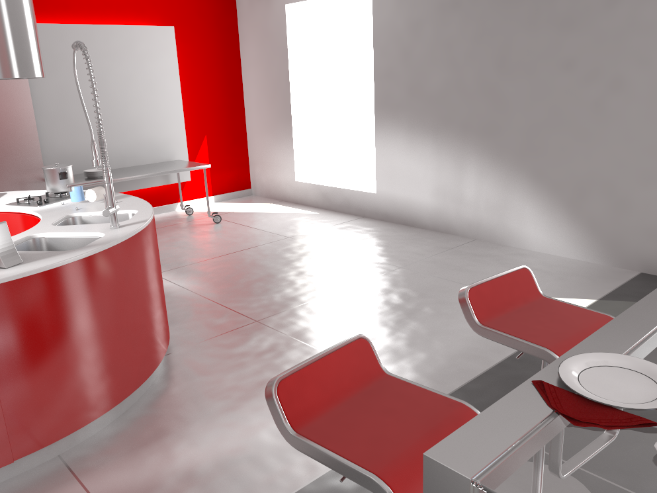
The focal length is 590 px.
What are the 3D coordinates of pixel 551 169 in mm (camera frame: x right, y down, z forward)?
(1875, -651, 4945)

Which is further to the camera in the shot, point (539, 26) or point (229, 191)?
point (229, 191)

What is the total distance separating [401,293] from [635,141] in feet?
6.86

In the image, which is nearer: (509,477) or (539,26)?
(509,477)

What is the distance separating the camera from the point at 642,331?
1.34m

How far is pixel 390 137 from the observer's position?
6182 mm

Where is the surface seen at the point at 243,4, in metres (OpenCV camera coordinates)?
(-1.08, -3.08, 7.49)

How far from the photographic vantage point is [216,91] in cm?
763

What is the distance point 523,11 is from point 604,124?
1153 mm

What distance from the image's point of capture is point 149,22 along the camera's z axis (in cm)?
687

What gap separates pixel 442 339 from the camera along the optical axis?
3.60 metres

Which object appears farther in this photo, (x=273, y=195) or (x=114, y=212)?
(x=273, y=195)

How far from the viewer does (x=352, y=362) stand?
65.7 inches

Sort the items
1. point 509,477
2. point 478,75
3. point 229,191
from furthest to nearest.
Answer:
point 229,191 → point 478,75 → point 509,477

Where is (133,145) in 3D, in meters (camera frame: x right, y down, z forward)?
(-2.22, -1.16, 6.69)

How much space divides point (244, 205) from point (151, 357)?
4650 millimetres

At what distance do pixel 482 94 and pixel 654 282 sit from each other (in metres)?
2.13

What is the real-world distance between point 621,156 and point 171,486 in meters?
3.95

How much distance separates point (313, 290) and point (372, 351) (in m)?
2.80

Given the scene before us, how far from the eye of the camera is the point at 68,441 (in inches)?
105

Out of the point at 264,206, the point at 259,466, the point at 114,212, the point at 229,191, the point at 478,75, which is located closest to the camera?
the point at 259,466

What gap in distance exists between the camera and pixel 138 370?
2.99 meters

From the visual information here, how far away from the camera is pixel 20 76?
3550mm
